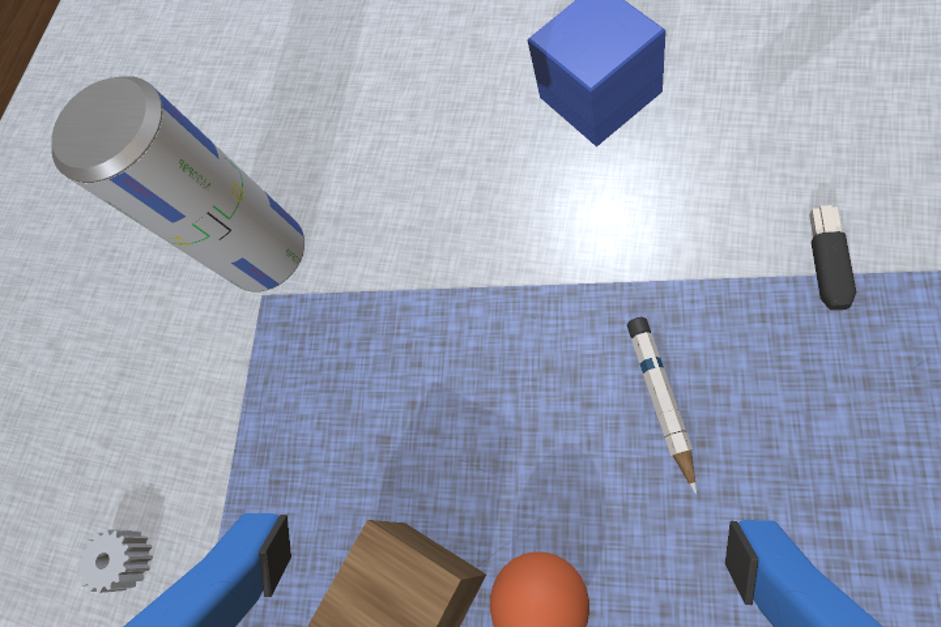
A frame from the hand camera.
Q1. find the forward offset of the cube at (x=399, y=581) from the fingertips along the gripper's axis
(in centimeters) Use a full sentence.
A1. Along the tool axis, the cube at (x=399, y=581) sits beyond the tool tip by 9.2 cm.

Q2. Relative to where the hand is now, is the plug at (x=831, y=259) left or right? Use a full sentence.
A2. With respect to the fingers, the plug at (x=831, y=259) is located on the right.

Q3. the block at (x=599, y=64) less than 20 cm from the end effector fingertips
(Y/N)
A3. N

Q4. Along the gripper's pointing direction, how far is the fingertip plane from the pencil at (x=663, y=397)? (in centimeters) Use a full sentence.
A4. Ignoring sideways offset, the pencil at (x=663, y=397) is ahead of the fingertips along the tool axis by 15.3 cm.

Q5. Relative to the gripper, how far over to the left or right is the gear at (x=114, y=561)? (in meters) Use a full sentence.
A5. Relative to the jaws, the side-to-side position of the gear at (x=114, y=561) is 0.201 m to the left.

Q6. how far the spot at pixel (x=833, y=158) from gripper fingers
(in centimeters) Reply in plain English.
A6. Straight-line range from the fingertips to the spot at pixel (x=833, y=158): 29.0 cm.

